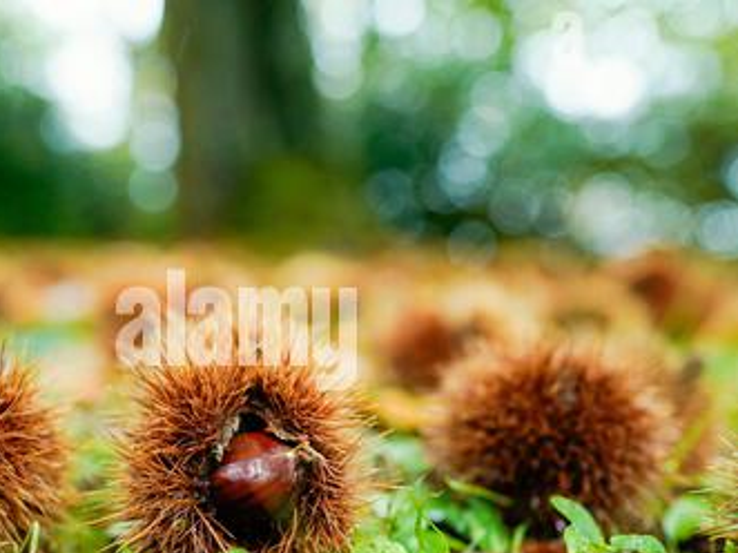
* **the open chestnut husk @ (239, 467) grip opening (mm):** 60
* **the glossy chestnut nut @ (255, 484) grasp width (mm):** 27
